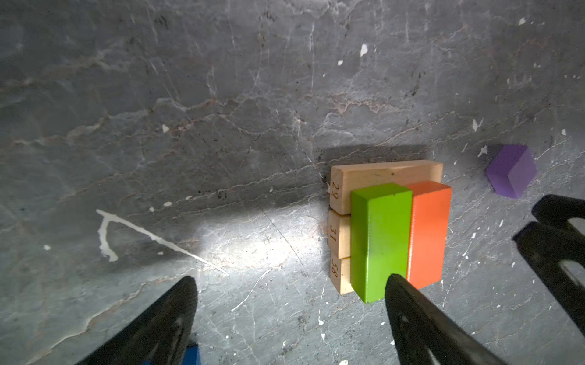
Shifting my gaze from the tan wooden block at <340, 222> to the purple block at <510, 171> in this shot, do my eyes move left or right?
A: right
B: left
A
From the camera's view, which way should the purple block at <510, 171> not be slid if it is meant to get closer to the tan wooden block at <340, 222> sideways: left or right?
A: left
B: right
B
